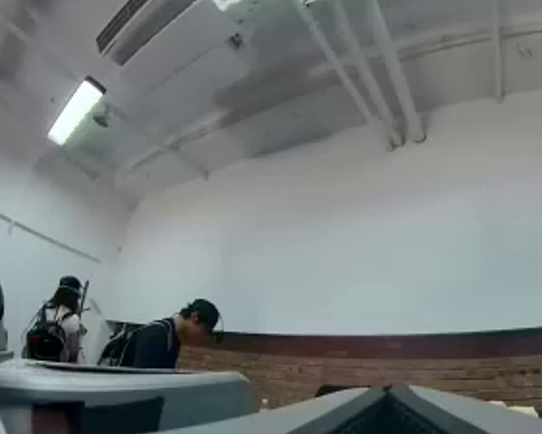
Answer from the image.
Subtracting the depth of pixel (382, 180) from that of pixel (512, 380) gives -0.95 metres.
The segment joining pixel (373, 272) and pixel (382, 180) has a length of 0.68 metres.
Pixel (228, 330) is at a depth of 2.28 metres.
